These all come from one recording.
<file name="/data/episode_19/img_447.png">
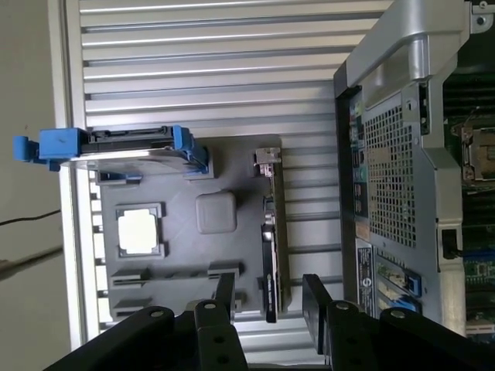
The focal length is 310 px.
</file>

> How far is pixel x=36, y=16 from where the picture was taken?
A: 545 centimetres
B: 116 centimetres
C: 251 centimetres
B
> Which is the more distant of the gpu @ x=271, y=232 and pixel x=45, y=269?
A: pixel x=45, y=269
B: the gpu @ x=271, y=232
A
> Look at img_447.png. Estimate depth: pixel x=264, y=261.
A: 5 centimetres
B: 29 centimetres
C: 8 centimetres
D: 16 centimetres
B
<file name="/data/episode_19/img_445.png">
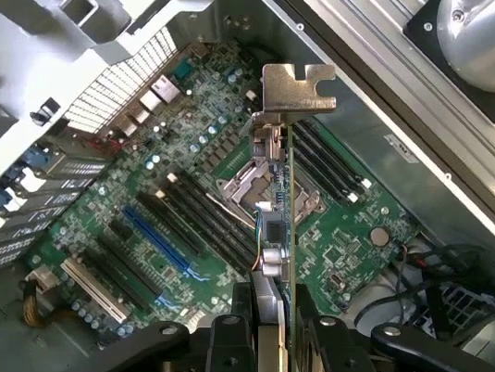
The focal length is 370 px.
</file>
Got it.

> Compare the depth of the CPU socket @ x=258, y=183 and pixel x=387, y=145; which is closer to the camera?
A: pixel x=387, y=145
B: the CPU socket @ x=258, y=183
A
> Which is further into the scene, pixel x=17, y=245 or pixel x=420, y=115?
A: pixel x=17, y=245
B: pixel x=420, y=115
B
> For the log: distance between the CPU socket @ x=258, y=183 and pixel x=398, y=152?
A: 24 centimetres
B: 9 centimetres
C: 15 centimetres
C
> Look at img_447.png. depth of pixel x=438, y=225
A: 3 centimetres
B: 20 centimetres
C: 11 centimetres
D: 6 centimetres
B
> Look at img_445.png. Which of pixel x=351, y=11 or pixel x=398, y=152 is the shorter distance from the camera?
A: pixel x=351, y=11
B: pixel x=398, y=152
B
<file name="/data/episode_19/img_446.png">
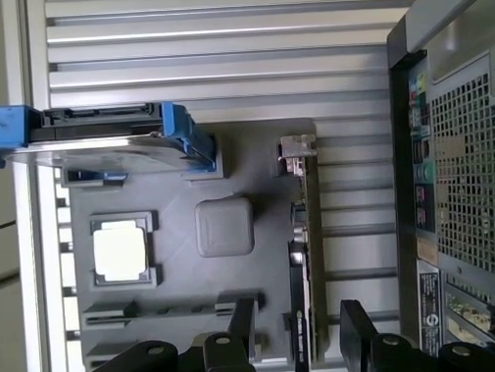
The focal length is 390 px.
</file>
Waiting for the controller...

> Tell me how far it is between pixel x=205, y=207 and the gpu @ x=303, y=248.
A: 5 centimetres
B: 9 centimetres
B
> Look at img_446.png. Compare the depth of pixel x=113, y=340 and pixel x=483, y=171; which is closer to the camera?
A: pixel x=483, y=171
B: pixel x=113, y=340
A
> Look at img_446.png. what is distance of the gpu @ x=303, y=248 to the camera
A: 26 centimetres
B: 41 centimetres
A
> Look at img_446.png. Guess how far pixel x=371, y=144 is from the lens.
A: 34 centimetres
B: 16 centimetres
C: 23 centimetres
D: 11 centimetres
A
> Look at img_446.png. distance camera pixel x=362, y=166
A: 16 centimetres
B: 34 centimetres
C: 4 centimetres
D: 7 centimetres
B
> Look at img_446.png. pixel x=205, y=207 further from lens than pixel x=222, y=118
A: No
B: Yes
A
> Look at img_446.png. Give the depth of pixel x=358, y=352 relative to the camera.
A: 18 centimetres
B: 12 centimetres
B
